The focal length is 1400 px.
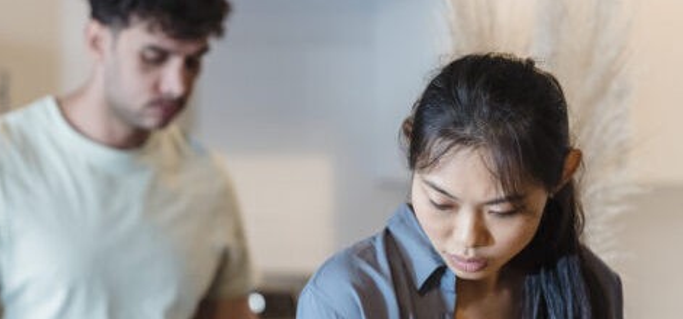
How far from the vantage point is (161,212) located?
75.2 inches

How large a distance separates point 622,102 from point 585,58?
0.09 m

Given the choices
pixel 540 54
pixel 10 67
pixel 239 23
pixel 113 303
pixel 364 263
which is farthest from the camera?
pixel 239 23

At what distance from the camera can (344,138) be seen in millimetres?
3559

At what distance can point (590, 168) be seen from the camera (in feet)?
6.67

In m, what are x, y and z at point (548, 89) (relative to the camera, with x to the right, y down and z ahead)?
(0.17, -0.06, 1.18)

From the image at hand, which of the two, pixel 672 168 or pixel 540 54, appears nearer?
pixel 540 54

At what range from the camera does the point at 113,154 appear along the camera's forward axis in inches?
74.6

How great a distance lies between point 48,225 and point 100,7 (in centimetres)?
32

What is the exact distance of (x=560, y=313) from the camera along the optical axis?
1.25 m

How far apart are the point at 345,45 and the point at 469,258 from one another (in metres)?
2.44

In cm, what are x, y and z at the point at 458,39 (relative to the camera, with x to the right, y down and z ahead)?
(18, -18, 213)

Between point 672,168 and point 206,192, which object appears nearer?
point 206,192

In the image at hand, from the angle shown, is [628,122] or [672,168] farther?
[672,168]

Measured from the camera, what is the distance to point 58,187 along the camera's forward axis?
1.85 meters

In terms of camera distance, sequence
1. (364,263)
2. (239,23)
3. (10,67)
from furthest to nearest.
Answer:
(239,23) → (10,67) → (364,263)

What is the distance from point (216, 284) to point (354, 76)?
1.59 meters

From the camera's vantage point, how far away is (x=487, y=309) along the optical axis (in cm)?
126

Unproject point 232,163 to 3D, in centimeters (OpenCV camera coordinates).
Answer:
(-27, 1, 352)

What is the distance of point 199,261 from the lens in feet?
6.33

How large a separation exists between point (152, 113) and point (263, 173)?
5.55 ft

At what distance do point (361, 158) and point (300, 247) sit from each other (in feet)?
0.89

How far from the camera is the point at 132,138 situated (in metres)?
1.91
